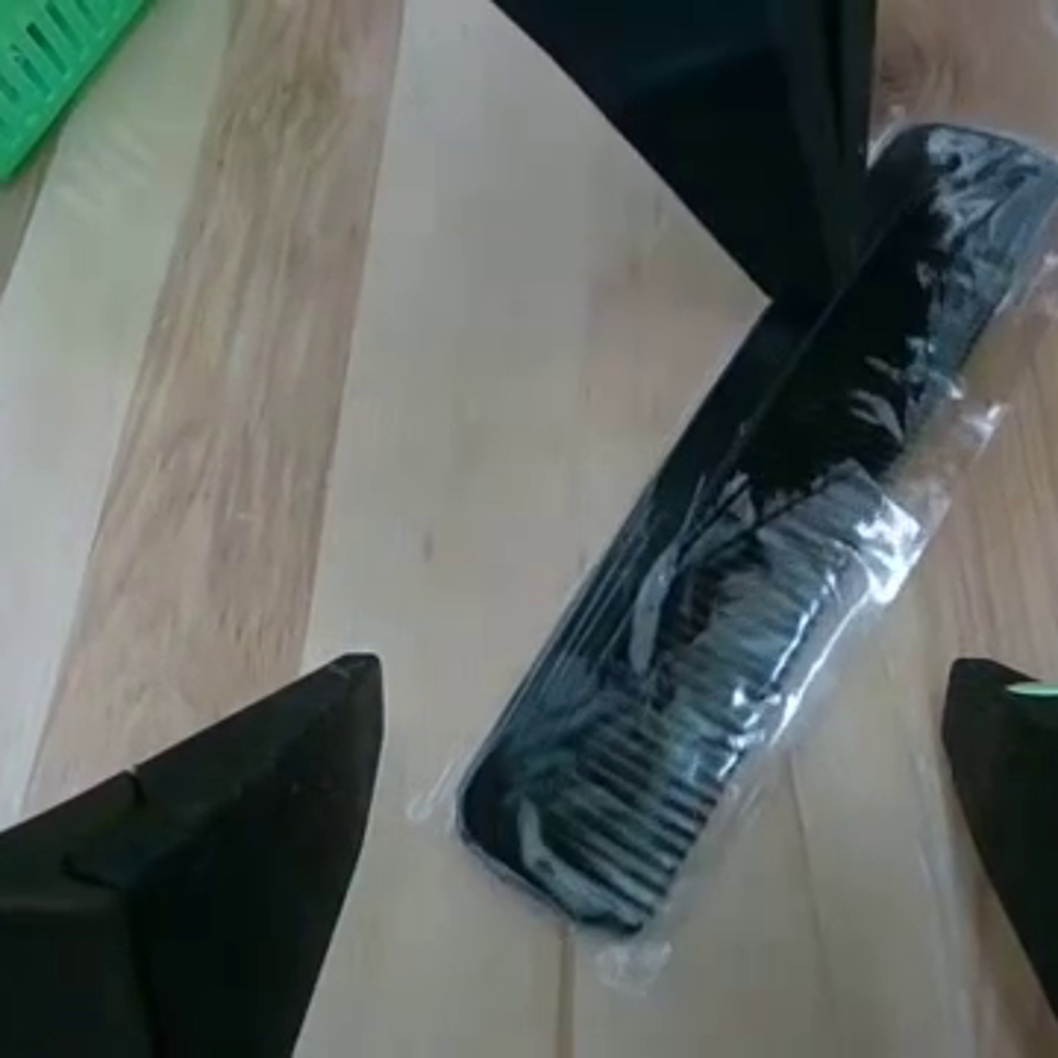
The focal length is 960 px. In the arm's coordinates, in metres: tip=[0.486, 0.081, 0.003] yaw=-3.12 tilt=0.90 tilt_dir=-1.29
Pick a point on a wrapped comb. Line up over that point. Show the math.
Wrapped comb: pixel (768, 601)
Where the gripper would land: (692, 727)
Offset right in the image ≈ 0.011 m
Offset up in the image ≈ 0.016 m
Image right, in the arm's axes = (cos(yaw), sin(yaw)) = (cos(-3.12), sin(-3.12)) = (-1.000, -0.022)
Image up, in the arm's axes = (-sin(yaw), cos(yaw)) = (0.022, -1.000)
Move = offset right × image right + offset up × image up = 0.011 × (-1.000, -0.022) + 0.016 × (0.022, -1.000) = (-0.011, -0.016) m
New position = tip + move = (0.486, 0.081) + (-0.011, -0.016) = (0.475, 0.065) m
Distance to move = √((-0.011)² + (-0.016)²) = 0.019 m
Already lined up (within 0.02 m)? 0.019 < 0.02, so yes
